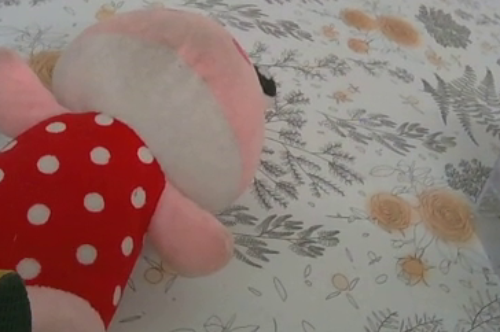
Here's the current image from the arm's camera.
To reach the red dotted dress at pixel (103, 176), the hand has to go left.
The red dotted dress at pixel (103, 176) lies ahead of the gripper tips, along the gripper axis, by 0.11 m.
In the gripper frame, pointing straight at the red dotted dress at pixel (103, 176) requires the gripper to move down.
